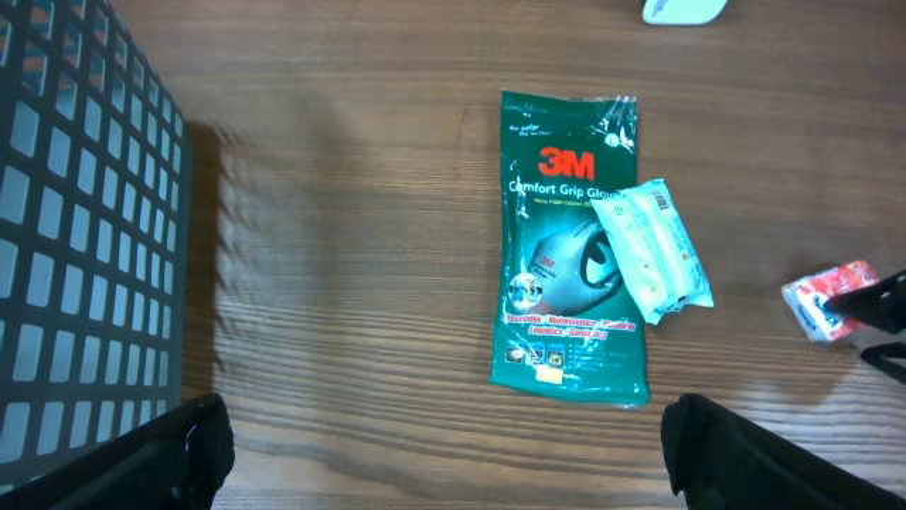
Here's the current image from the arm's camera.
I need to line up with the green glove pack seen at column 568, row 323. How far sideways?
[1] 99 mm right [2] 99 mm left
1
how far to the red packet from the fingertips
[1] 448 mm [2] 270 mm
1
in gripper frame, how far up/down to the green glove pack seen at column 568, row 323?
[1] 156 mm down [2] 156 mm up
1
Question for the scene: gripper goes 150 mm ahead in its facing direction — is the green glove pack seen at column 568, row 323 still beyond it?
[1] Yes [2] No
1
